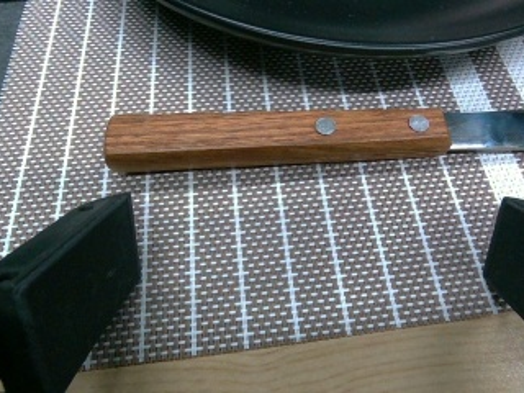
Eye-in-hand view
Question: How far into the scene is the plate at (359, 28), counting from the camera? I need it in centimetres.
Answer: Its depth is about 10.9 cm.

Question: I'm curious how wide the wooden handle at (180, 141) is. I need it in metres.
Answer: About 0.015 m.

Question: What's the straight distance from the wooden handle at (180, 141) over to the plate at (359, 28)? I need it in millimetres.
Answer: Best guess: 65 mm.

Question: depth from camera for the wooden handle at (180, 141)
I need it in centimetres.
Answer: 9.8 cm, roughly.

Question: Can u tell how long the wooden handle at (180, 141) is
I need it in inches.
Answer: around 3.8 in

